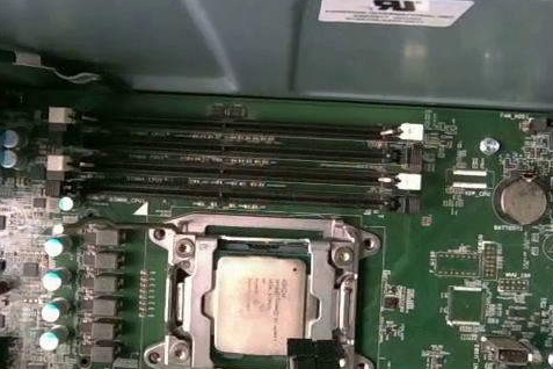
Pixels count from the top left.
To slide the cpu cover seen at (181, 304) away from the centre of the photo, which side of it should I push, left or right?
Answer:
right
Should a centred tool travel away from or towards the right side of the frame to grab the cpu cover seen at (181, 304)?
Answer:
away from
